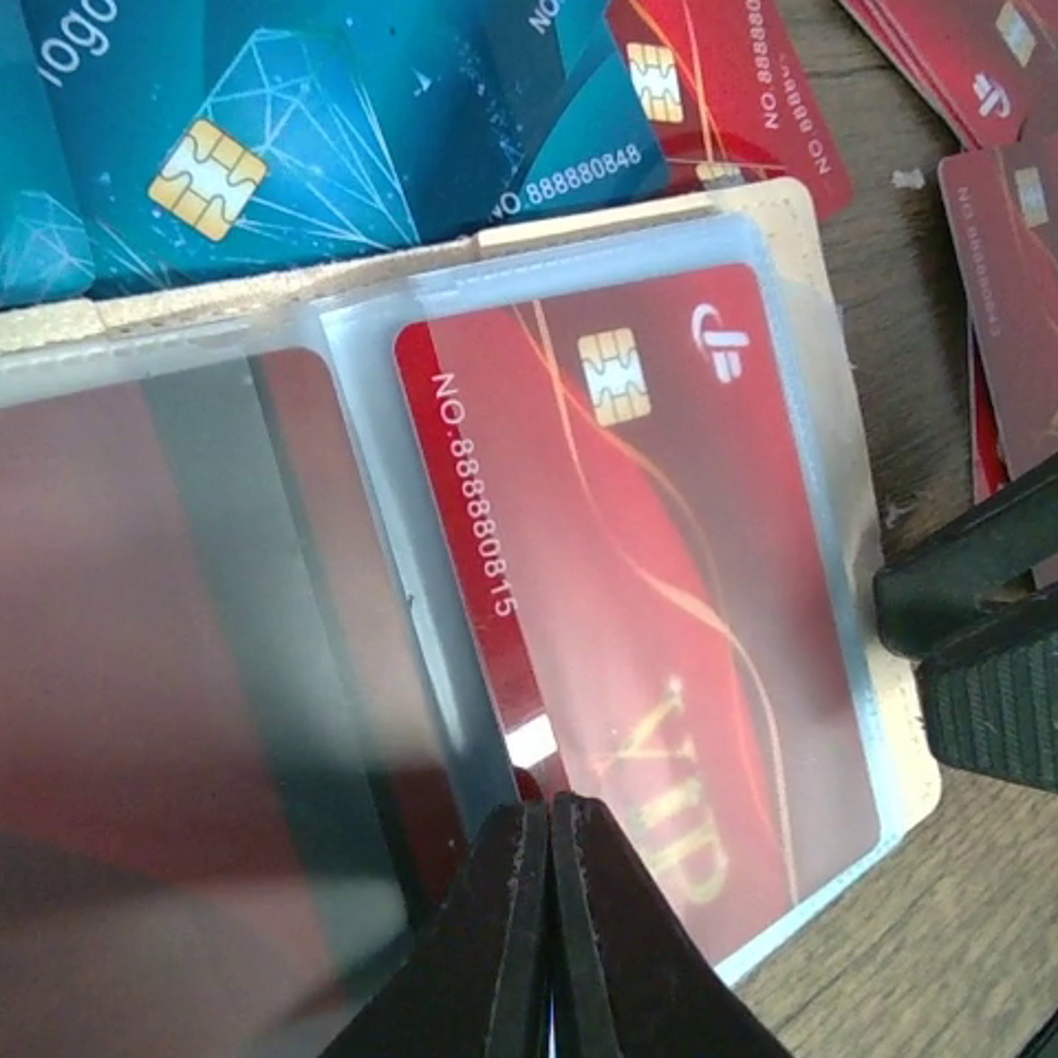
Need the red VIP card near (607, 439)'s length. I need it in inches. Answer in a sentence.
I'd put the red VIP card near (607, 439) at 3.4 in.

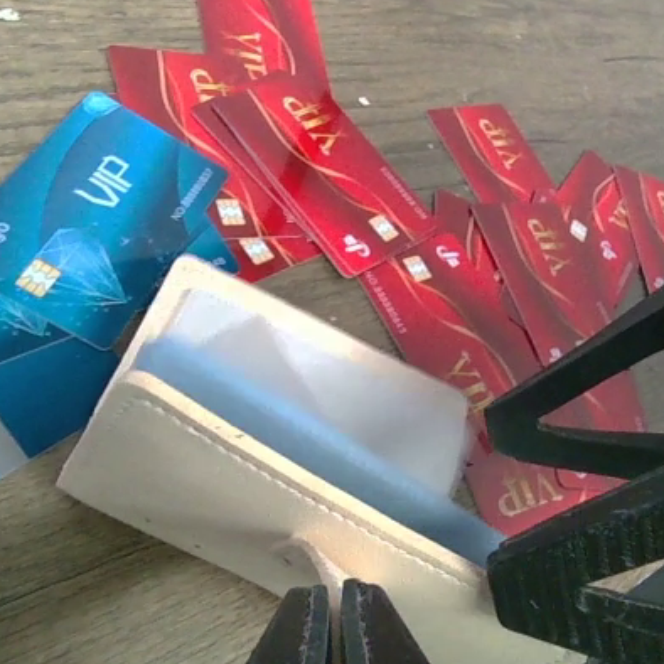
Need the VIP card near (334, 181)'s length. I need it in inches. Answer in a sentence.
I'd put the VIP card near (334, 181) at 3.5 in.

